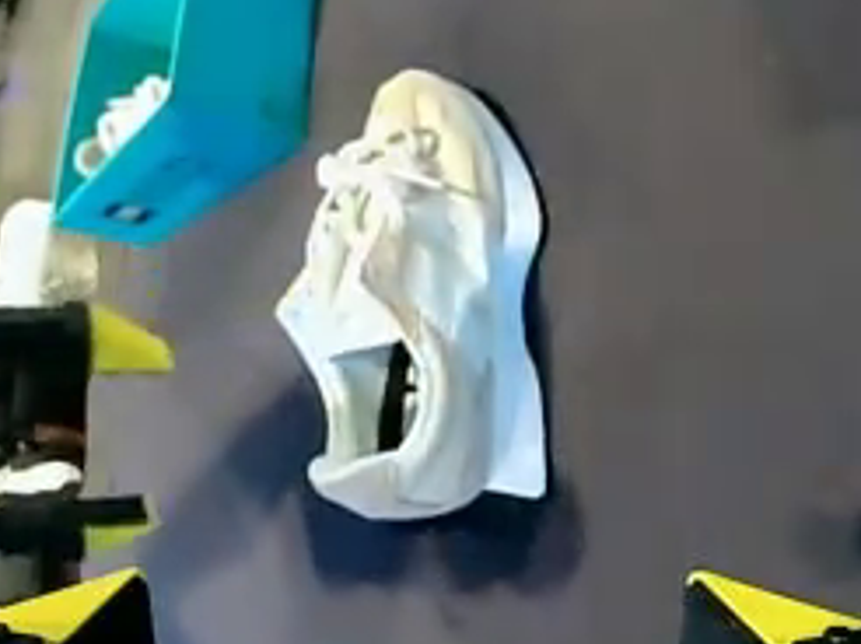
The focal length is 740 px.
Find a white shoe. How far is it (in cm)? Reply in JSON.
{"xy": [407, 299], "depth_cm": 37.0}
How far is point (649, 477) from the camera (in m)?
0.35
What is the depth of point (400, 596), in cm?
47.2
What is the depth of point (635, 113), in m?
0.39
